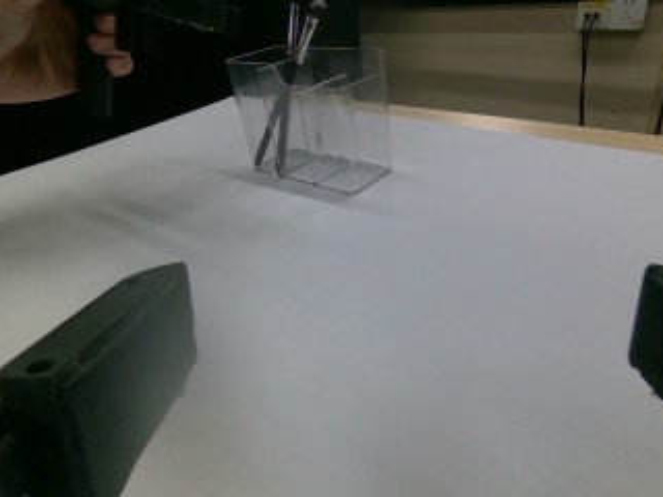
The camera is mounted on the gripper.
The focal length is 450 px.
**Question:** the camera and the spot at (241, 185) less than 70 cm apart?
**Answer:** Yep

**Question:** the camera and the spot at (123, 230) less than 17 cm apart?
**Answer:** Nope

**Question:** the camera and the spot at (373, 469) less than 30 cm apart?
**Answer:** Yep

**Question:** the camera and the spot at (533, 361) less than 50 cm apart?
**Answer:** Yep

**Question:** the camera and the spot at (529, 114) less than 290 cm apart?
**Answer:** Yep

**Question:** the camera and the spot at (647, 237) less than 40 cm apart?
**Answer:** Yep

